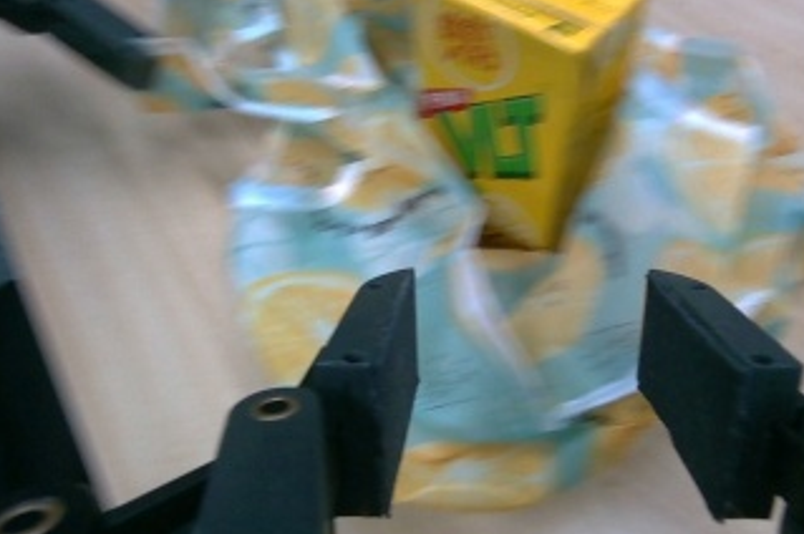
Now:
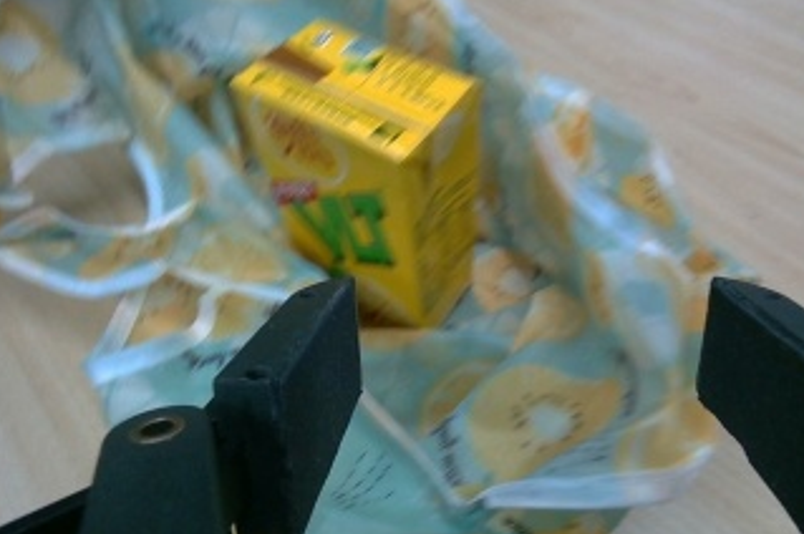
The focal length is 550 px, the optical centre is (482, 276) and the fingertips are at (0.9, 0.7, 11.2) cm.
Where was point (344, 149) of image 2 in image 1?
[515, 46]
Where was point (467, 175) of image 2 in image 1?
[610, 97]
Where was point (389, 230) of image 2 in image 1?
[539, 138]
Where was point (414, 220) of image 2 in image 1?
[567, 127]
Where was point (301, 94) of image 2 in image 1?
out of view
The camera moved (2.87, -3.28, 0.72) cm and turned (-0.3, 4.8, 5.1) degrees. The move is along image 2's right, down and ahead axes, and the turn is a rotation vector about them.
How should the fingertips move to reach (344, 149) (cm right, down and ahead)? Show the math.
In image 1: (515, 46)
Lens distortion: small
Without the rotation = (515, 46) rotated by (0.3, -4.8, -5.1) degrees = (448, 43)
Disparity in y = 43 - 149 = -106 px
Pixels from centre = 43 - 276 = -233 px
Depth = (focal length * move down - pixels from centre * move ahead) / disparity = (550 * (-3.28) - (-233) * 0.72) / (-106) = (-1804 - (-167.76)) / (-106) = -1636.24 / (-106) = 15.4 cm
Right of the camera = (x - centre x) * depth / focal length = (344 - 482) * 15.4 / 550 = -3.9 cm
Down from the camera = (y - centre y) * depth / focal length = (149 - 276) * 15.4 / 550 = -3.6 cm
Offset = (right, down, depth) - fingertips = (-3.9, -3.6, 15.4) - (0.9, 0.7, 11.2) = (-4.8, -4.3, 4.2) cm
Between the fingers? no
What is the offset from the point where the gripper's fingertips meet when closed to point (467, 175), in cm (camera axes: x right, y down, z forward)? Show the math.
In image 1: (610, 97)
Lens distortion: small
Without the rotation = (610, 97) rotated by (0.3, -4.8, -5.1) degrees = (546, 88)
Disparity in y = 88 - 175 = -87 px
Pixels from centre = 88 - 276 = -188 px
Depth = (focal length * move down - pixels from centre * move ahead) / disparity = (550 * (-3.28) - (-188) * 0.72) / (-87) = (-1804 - (-135.36)) / (-87) = -1668.64 / (-87) = 19.2 cm
Right of the camera = (x - centre x) * depth / focal length = (467 - 482) * 19.2 / 550 = -0.5 cm
Down from the camera = (y - centre y) * depth / focal length = (175 - 276) * 19.2 / 550 = -3.5 cm
Offset = (right, down, depth) - fingertips = (-0.5, -3.5, 19.2) - (0.9, 0.7, 11.2) = (-1.4, -4.2, 8.0) cm
Between the fingers? no
